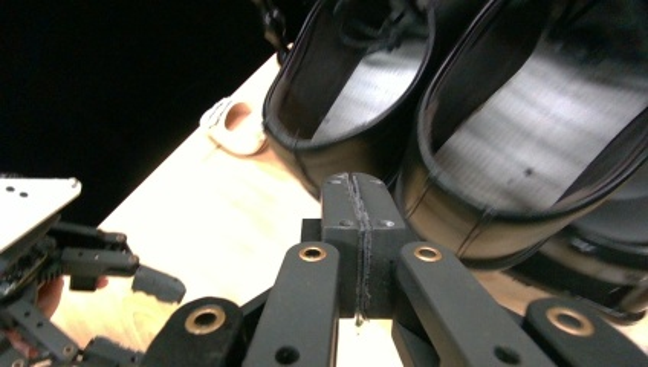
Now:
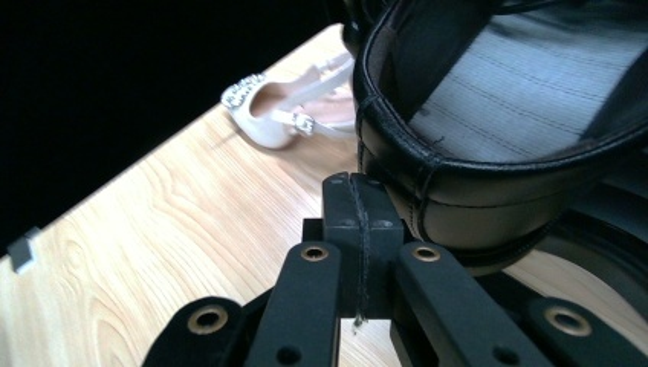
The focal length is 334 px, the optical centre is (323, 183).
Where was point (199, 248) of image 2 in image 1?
[203, 242]
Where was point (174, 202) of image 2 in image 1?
[176, 212]
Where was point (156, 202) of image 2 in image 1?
[160, 215]
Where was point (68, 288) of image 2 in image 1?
[100, 295]
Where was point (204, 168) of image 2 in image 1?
[195, 181]
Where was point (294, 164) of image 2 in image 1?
[268, 164]
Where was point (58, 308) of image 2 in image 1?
[96, 311]
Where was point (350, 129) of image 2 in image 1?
hidden
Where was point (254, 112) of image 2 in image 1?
[229, 127]
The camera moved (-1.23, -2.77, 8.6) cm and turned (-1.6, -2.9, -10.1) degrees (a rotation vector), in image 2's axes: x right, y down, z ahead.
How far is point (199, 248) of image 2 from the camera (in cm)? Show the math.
Same point in image 1: (203, 242)
Lens distortion: small
Corrected for the turn = (203, 242) rotated by (1.6, 2.9, 10.1) degrees = (215, 212)
Parallax in y = 212 - 248 = -36 px
Pixels from centre = 212 - 183 = 29 px
Depth = (focal length · move down - pixels from centre · move ahead) / parallax = (334 · (-2.77) - 29 · 8.6) / (-36) = (-925.18 - 249.4) / (-36) = -1174.58 / (-36) = 32.6 cm
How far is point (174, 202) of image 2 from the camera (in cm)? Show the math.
Same point in image 1: (176, 212)
Lens distortion: small
Corrected for the turn = (176, 212) rotated by (1.6, 2.9, 10.1) degrees = (194, 178)
Parallax in y = 178 - 202 = -24 px
Pixels from centre = 178 - 183 = -5 px
Depth = (focal length · move down - pixels from centre · move ahead) / parallax = (334 · (-2.77) - (-5) · 8.6) / (-24) = (-925.18 - (-43)) / (-24) = -882.18 / (-24) = 36.8 cm
